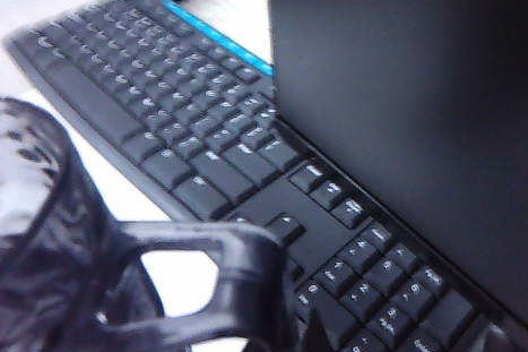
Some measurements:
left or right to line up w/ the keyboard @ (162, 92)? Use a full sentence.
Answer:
Relative to the end effector, the keyboard @ (162, 92) falls on the left.
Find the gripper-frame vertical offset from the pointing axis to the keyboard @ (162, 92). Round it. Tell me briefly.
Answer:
You'd move 0.11 metres down.
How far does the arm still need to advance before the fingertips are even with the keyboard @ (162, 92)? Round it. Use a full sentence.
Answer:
Along the gripper's pointing direction, the keyboard @ (162, 92) lies ahead of the fingertips by 0.29 metres.
